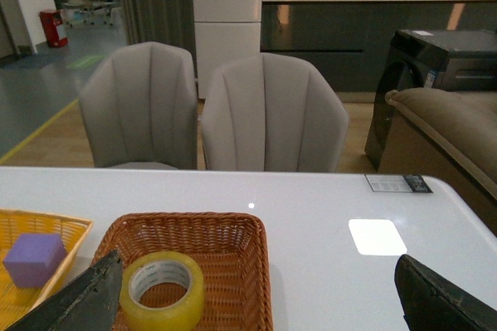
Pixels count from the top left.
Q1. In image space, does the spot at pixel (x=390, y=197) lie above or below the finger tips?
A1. Above.

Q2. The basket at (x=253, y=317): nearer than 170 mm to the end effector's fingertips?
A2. No.

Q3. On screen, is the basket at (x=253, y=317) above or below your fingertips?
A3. Below.

